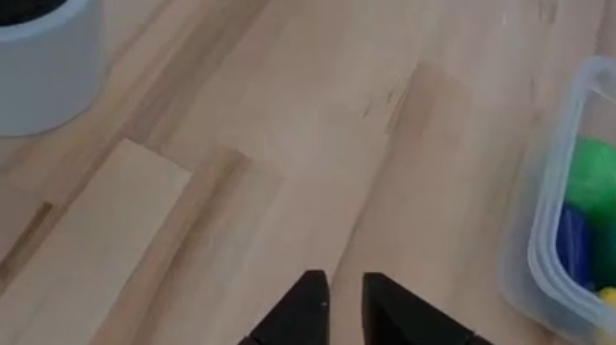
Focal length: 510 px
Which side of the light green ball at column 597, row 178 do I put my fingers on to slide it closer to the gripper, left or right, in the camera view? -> Right
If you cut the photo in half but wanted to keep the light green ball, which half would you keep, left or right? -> Right
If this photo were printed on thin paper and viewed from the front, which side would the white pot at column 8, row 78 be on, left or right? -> Left
